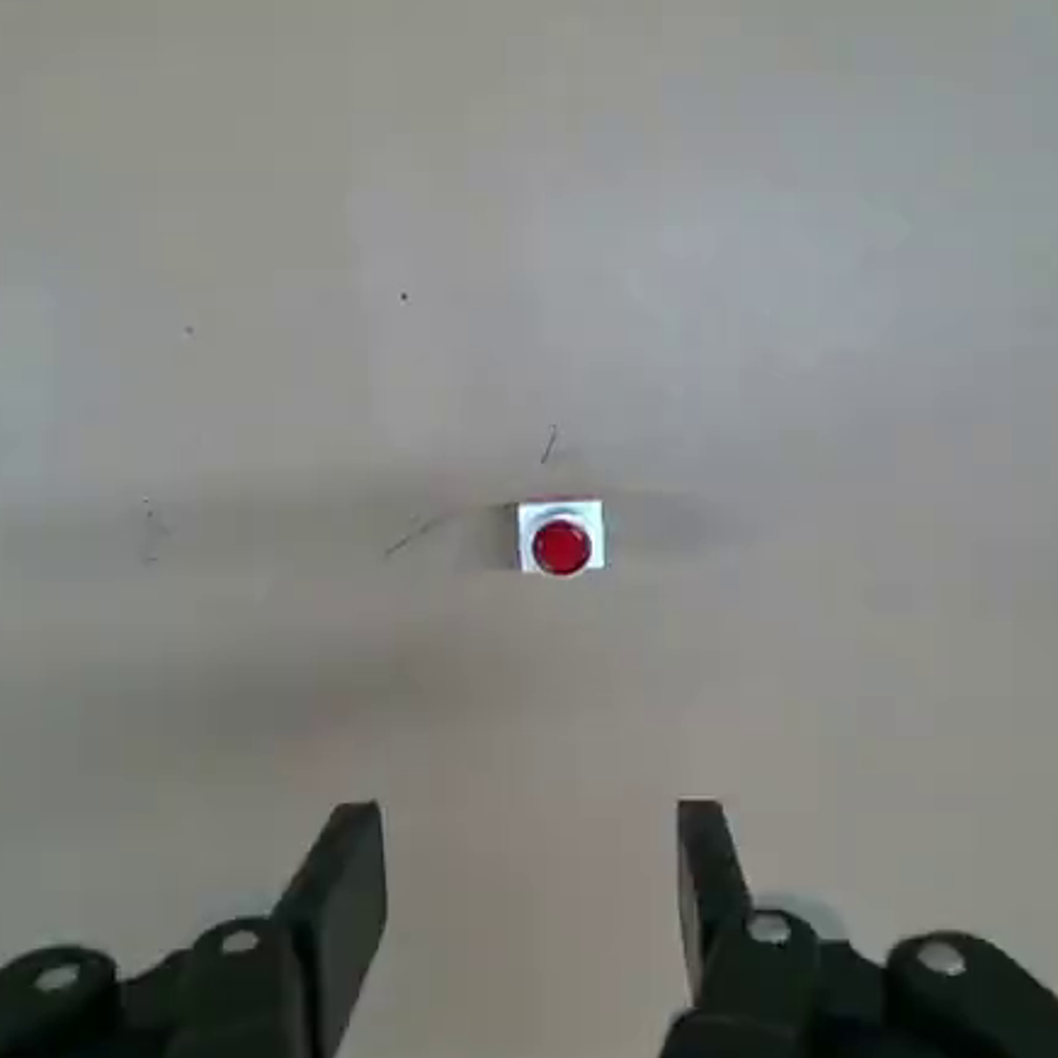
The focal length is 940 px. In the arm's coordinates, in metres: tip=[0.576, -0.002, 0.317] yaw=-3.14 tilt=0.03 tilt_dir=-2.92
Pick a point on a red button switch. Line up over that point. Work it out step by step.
Red button switch: pixel (561, 544)
Spot straight below the gripper: (555, 574)
Gap right in the picture ≈ 0.002 m
Gap up in the picture ≈ 0.012 m
Picture right, in the arm's axes = (cos(yaw), sin(yaw)) = (cos(-3.14), sin(-3.14)) = (-1.000, -0.002)
Picture up, in the arm's axes = (-sin(yaw), cos(yaw)) = (0.002, -1.000)
Move = gap right * picture right + gap up * picture up = 0.002 * (-1.000, -0.002) + 0.012 * (0.002, -1.000) = (-0.002, -0.012) m
Goal = tip + move = (0.576, -0.002) + (-0.002, -0.012) = (0.574, -0.014) m
Length of the move = sqrt((-0.002)^2 + (-0.012)^2) = 0.012 m
Lined up to begin with (within 0.02 m)? 0.012 < 0.02, so yes
